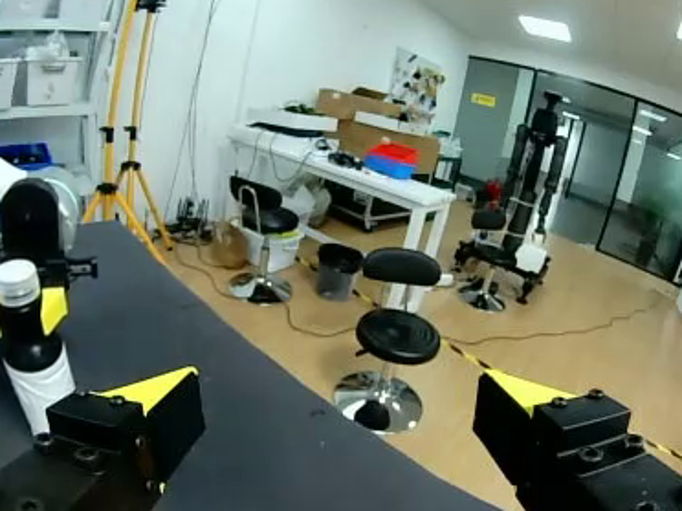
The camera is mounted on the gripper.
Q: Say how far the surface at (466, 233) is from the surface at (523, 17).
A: Straight line: 2.58 m.
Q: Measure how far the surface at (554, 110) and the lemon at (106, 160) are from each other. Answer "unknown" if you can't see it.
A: unknown
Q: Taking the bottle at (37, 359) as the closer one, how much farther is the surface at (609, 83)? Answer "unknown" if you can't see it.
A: 3.74 m farther.
